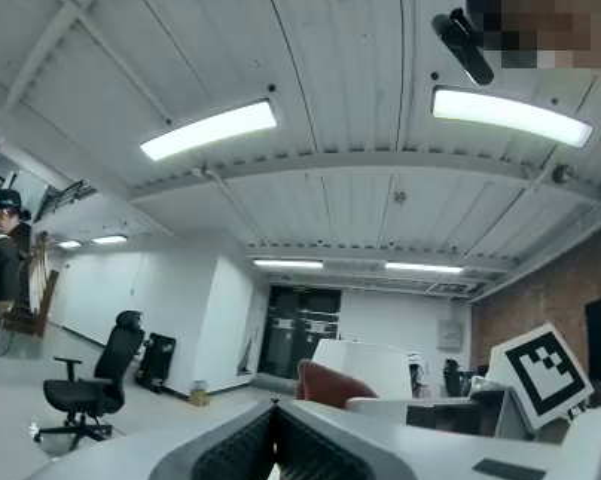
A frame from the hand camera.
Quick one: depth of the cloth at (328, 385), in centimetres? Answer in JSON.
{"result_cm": 16.8}
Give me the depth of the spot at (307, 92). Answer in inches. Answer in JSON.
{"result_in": 67.0}
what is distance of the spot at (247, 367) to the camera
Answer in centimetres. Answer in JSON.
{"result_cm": 436.3}
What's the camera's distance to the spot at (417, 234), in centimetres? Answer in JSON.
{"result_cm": 323.8}
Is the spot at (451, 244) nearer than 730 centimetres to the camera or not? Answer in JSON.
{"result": true}
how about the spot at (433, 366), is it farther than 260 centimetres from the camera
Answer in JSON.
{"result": true}
